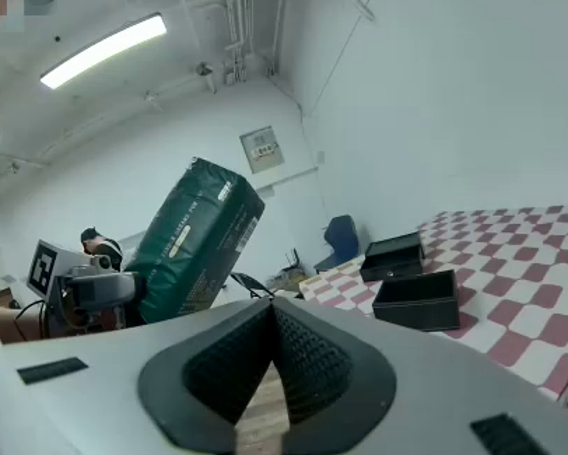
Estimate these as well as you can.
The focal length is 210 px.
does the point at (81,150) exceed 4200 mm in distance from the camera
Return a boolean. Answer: false
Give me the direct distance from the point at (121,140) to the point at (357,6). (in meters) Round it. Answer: About 3.23 m, straight-line.
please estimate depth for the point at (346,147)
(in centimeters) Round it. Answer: Roughly 202 cm.
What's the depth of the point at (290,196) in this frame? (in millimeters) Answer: Roughly 2803 mm.
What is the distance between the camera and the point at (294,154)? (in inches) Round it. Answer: Looks like 108 in.
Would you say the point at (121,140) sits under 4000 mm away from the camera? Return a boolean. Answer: true
